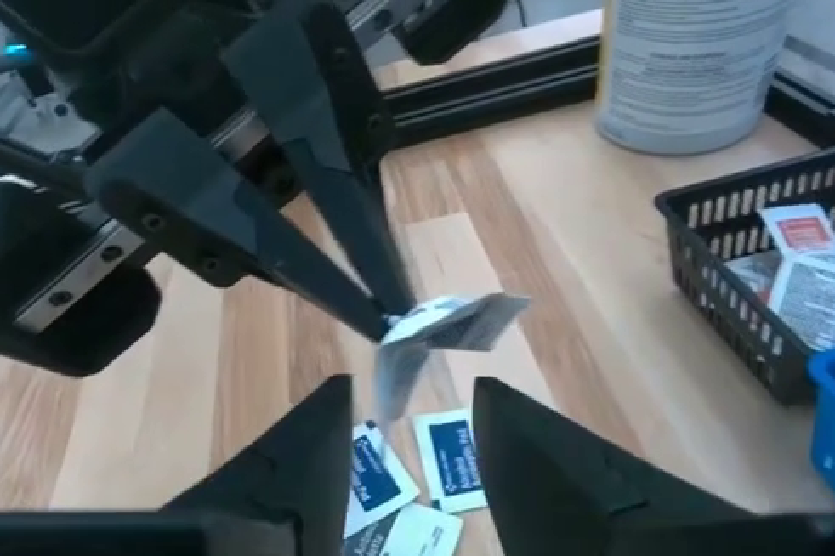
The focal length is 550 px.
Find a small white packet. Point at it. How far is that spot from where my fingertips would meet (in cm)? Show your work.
Where the fingertips would meet: at (414, 396), depth ≈ 10.9 cm
Small white packet: at (446, 429), depth ≈ 26.6 cm
Forward = object depth - fingertip depth = 26.6 - 10.9 = 15.7 cm
Right of the fingertips ≈ 3.1 cm
Down from the fingertips ≈ 4.2 cm
Distance = √(forward² + right² + down²) = √(15.7² + 3.1² + 4.2²) = 16.5 cm
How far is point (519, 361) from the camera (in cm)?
28.7
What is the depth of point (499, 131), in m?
0.451
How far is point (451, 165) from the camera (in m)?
0.430
